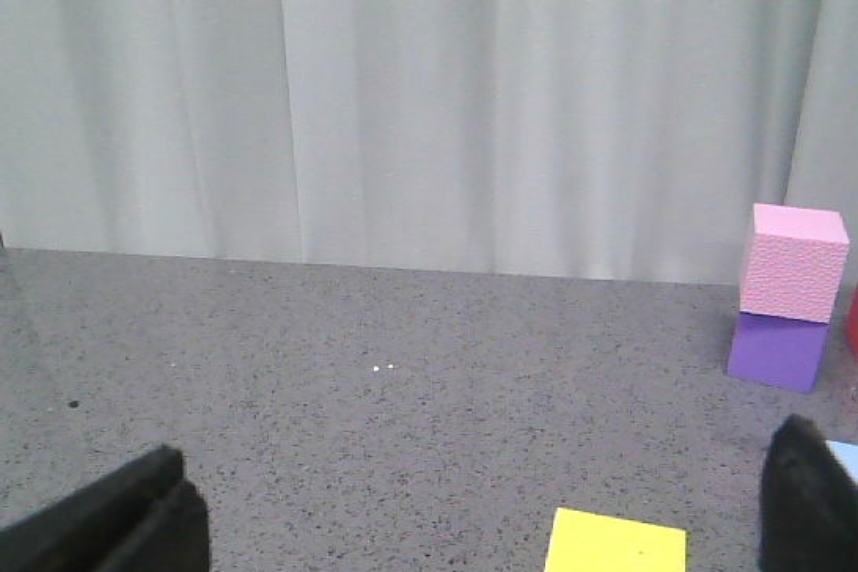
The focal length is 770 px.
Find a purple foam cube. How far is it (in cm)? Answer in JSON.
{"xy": [777, 352], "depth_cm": 56.1}
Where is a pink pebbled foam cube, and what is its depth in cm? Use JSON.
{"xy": [797, 247], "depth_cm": 51.7}
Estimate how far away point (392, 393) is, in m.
0.552
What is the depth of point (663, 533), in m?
0.351
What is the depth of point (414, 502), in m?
0.453
